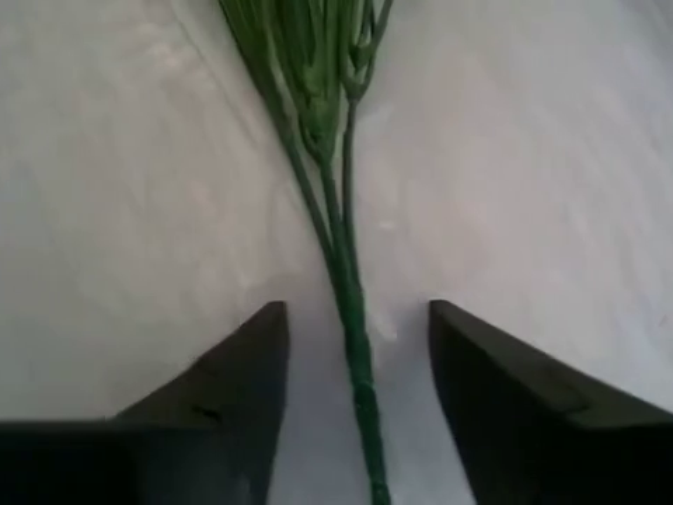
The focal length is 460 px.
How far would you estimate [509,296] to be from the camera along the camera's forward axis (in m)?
0.113

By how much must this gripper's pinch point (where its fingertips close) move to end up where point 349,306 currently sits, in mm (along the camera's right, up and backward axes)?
(0, 6, 5)

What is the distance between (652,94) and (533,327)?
2.82 inches

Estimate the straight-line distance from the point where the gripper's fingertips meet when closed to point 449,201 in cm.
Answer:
3.9

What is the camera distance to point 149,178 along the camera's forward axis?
10.4 cm

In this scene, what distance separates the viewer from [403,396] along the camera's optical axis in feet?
0.344

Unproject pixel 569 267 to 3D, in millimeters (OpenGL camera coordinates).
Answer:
(58, -4, -116)

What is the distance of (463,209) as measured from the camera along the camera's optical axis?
11.3 cm

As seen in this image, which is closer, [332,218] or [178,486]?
[178,486]

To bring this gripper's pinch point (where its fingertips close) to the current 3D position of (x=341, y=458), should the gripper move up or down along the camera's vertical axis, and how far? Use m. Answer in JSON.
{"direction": "down", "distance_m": 0.028}

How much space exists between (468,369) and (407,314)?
0.93 inches

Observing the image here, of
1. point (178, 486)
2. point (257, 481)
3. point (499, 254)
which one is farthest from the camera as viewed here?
point (499, 254)

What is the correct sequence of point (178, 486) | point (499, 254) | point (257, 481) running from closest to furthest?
point (178, 486) < point (257, 481) < point (499, 254)

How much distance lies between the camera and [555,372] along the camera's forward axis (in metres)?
0.074

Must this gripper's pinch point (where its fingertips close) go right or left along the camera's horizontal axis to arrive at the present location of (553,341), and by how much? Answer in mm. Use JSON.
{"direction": "right", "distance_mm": 49}

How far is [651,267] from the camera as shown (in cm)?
12.0

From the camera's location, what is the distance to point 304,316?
104 mm

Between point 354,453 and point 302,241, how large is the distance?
0.049 meters

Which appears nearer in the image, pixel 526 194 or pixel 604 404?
pixel 604 404

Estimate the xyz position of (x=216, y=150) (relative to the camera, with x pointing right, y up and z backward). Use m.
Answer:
(-0.028, 0.024, -0.105)

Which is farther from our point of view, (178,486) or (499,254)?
(499,254)

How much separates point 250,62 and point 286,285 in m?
0.054

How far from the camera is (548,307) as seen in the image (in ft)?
0.372

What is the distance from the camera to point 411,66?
11.3 centimetres

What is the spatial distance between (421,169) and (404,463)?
69 mm

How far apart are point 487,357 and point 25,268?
9.9cm

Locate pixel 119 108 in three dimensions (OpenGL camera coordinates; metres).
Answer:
(-0.052, 0.035, -0.105)
